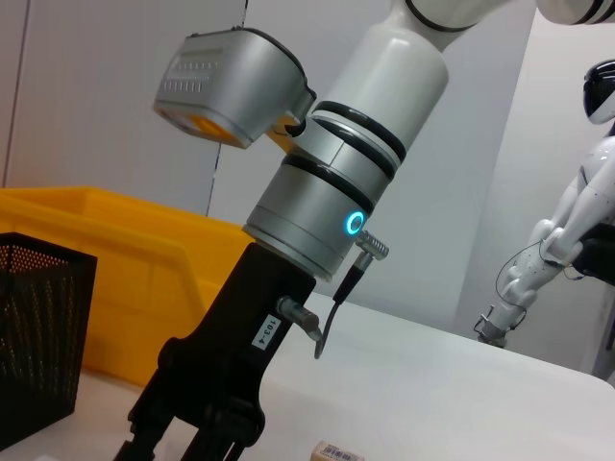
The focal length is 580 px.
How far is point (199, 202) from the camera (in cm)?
89.1
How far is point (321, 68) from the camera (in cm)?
84.9
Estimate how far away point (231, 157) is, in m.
0.898
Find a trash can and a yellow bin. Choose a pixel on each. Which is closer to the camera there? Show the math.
Trash can: at (45, 278), depth ~ 34.2 cm
Yellow bin: at (167, 259), depth ~ 42.8 cm
Comparison: 34.2 < 42.8
Closer: trash can
